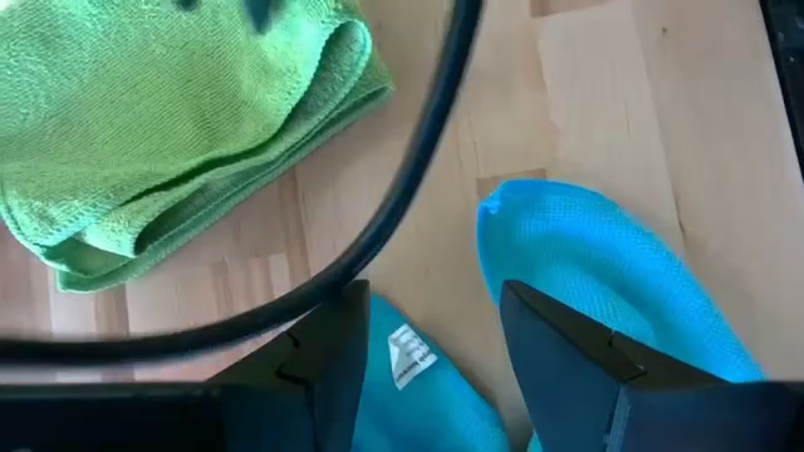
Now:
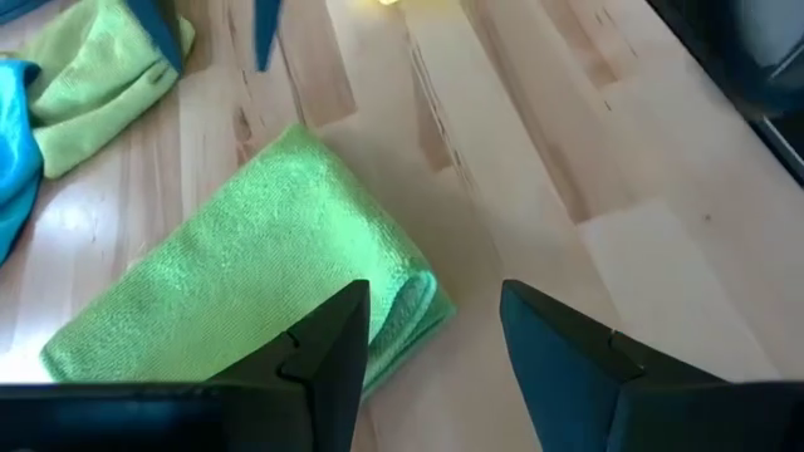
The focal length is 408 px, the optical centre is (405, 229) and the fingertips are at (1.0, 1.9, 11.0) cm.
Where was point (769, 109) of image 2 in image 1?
out of view
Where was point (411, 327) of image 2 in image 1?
[343, 93]
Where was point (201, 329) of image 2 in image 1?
[119, 77]
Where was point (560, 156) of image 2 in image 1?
out of view
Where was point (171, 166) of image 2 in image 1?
out of view
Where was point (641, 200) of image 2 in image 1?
[606, 2]
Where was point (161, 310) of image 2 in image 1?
[70, 49]
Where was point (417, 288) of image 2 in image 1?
[352, 45]
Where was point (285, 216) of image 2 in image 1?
out of view
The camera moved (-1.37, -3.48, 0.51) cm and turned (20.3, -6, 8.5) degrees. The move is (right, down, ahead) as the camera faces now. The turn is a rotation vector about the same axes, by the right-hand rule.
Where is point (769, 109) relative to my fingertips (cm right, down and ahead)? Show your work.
In image 1: out of view, so can't triangulate
Estimated depth ≈ 18.7 cm
Right of the camera ≈ 16.9 cm
Down from the camera ≈ -5.6 cm
From the fingertips = (right, down, depth) - fingertips = (16.9, -5.6, 18.7) - (1.0, 1.9, 11.0) = (15.9, -7.5, 7.7) cm
Between the fingers? no
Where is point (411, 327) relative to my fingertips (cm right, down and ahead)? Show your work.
In image 1: (343, 93)
Lens distortion: small
Without the rotation = (343, 93) rotated by (-20.3, 6, -8.5) degrees = (381, 249)
Parallax in y = 249 - 327 = -78 px
Pixels from centre = 249 - 229 = 20 px
Depth = (focal length · move down - pixels from centre · move ahead) / parallax = (408 · (-3.48) - 20 · 0.51) / (-78) = (-1419.84 - 10.2) / (-78) = -1430.04 / (-78) = 18.3 cm
Right of the camera = (x - centre x) · depth / focal length = (411 - 405) · 18.3 / 408 = 0.3 cm
Down from the camera = (y - centre y) · depth / focal length = (327 - 229) · 18.3 / 408 = 4.4 cm
From the fingertips = (right, down, depth) - fingertips = (0.3, 4.4, 18.3) - (1.0, 1.9, 11.0) = (-0.7, 2.5, 7.3) cm
Between the fingers? no
